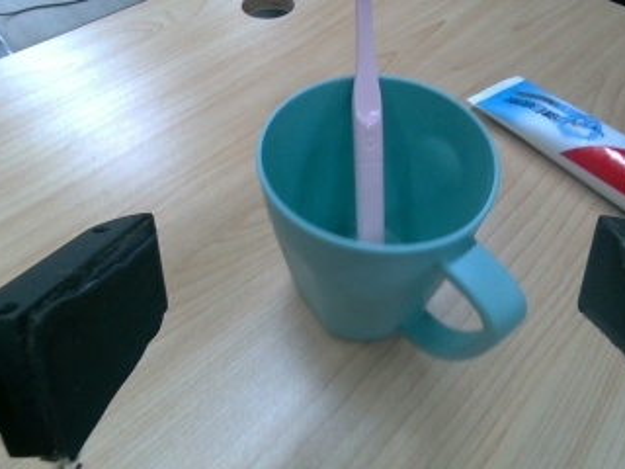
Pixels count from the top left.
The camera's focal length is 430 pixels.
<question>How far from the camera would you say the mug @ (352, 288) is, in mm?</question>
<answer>155 millimeters.</answer>
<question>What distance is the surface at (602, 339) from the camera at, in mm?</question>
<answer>209 millimeters.</answer>
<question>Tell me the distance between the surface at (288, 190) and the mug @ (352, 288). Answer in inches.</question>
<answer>2.4 inches.</answer>
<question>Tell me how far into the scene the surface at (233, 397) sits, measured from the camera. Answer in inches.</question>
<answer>8.0 inches.</answer>
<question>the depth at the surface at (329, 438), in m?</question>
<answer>0.190 meters.</answer>
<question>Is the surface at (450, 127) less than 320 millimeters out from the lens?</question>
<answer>Yes.</answer>
